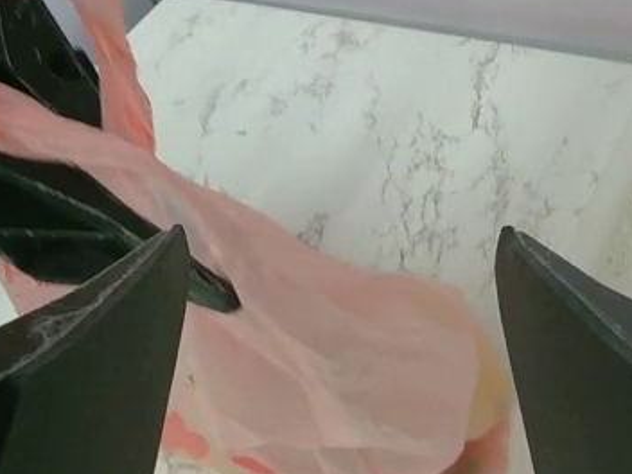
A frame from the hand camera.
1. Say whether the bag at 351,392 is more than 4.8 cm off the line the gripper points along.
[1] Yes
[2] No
[1]
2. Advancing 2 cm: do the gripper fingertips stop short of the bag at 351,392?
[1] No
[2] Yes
[1]
